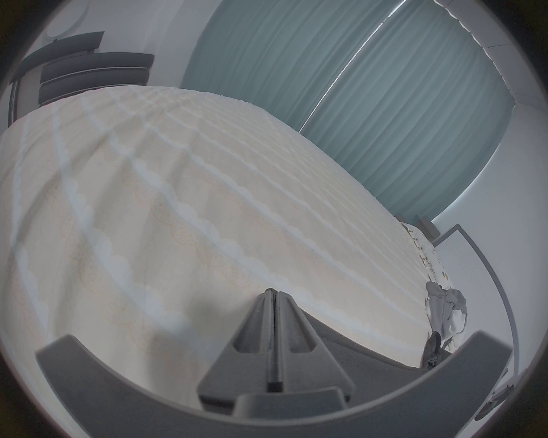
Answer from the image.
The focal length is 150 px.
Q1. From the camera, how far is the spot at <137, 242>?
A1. Estimated at 8.7cm.

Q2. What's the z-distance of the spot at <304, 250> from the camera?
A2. Approximately 18.6cm.

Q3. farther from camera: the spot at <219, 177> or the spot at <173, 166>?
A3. The farther one is the spot at <219, 177>.

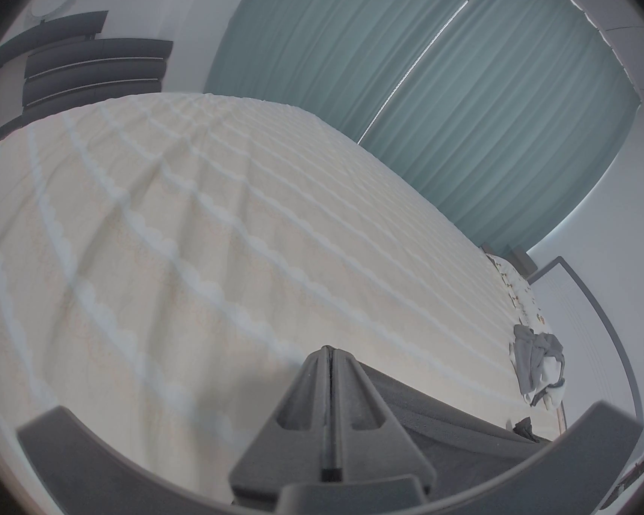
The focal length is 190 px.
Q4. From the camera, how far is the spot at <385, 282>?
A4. Estimated at 28.5cm.

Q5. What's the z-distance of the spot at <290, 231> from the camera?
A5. Approximately 24.8cm.

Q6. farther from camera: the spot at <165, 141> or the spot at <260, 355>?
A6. The farther one is the spot at <165, 141>.

